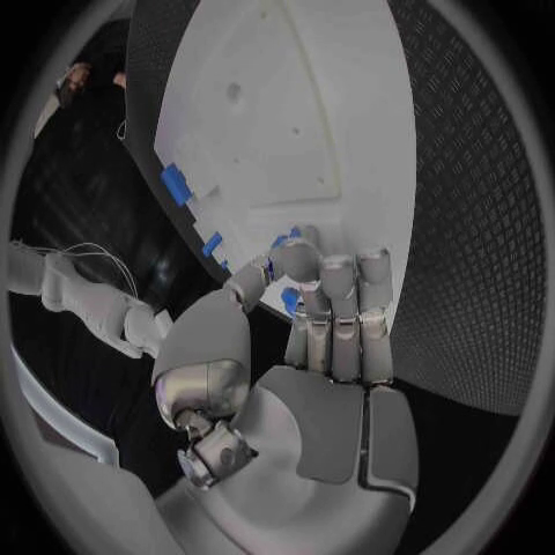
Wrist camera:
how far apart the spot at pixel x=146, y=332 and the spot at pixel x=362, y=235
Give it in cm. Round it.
roughly 41 centimeters
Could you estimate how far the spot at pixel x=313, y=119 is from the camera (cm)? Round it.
I'd say 7 centimeters.
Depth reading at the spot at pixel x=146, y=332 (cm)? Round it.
Approximately 26 centimeters.
